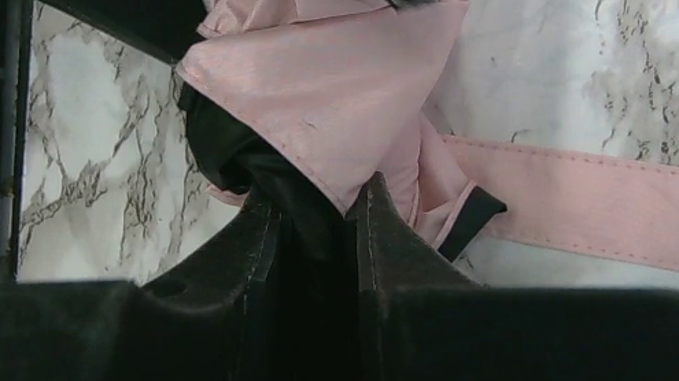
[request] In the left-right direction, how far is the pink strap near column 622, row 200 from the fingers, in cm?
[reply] 8.5 centimetres right
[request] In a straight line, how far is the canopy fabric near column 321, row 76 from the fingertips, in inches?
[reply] approximately 1.8 inches
